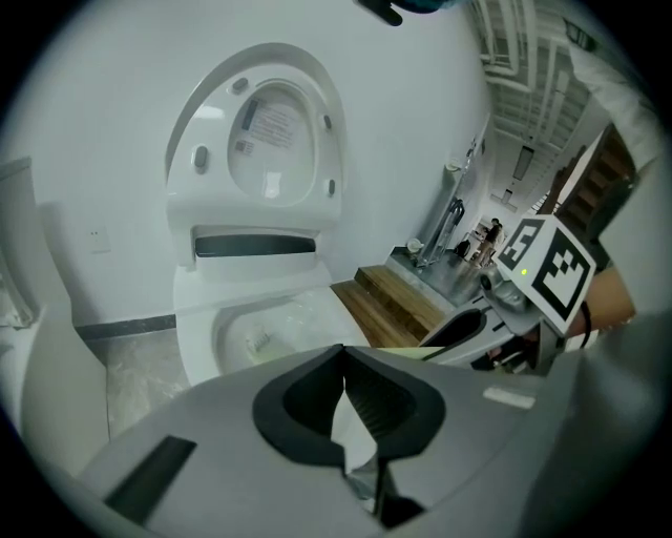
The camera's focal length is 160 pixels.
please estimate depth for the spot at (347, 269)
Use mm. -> 1105 mm.
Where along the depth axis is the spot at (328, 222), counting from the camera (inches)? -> 17.0 in.
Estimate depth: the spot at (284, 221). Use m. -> 0.348 m.
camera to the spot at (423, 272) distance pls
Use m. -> 1.364 m.
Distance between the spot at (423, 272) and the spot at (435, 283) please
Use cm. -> 14.9 cm.
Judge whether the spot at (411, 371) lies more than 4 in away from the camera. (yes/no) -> No.
